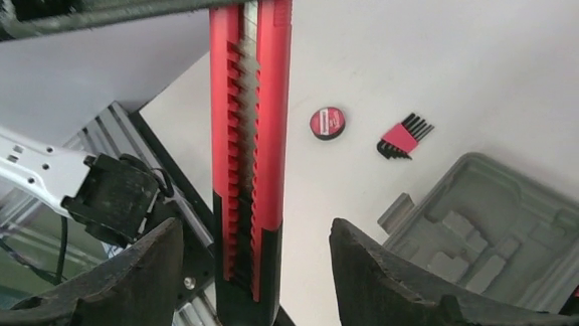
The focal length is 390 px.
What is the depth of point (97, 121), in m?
0.695
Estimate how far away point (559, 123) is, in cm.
39.0
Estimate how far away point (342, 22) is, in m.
0.574
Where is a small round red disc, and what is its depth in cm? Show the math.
Position in the image: (327, 124)
Edges: (311, 129), (345, 117)
Span in the image = √((345 − 311)² + (129 − 117)²) = 36 px
Real span ≈ 4.4 cm
Depth = focal length × real span / span in the image = 390 × 4.4 / 36 = 47.7 cm
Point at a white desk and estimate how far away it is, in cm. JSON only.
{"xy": [458, 40], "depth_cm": 48.2}
